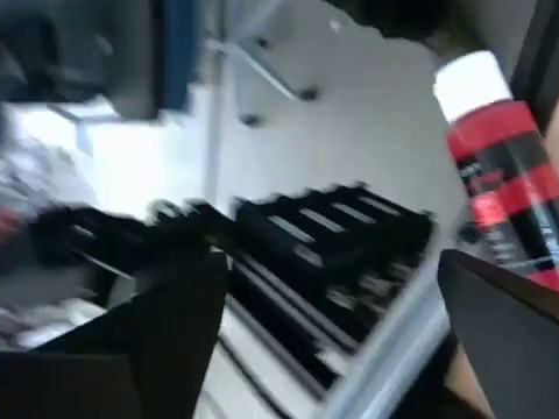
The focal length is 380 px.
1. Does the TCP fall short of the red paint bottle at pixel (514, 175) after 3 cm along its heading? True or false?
true
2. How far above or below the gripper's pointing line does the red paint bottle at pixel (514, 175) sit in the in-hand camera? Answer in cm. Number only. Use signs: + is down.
-1.6
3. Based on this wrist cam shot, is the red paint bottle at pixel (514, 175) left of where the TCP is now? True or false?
false
